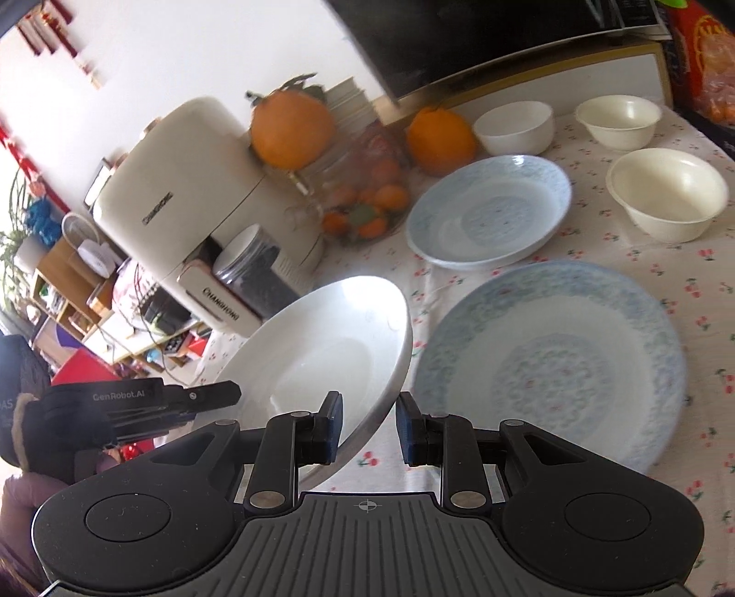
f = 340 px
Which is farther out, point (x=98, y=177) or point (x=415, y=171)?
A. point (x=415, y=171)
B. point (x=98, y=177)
B.
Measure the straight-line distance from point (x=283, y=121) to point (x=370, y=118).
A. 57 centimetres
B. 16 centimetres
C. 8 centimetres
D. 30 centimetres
B.
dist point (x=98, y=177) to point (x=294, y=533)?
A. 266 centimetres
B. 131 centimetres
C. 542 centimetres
B.
